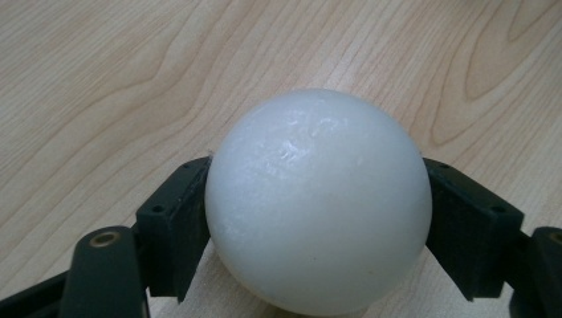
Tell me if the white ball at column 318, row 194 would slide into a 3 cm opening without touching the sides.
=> no
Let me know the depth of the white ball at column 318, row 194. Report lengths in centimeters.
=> 6.6 cm
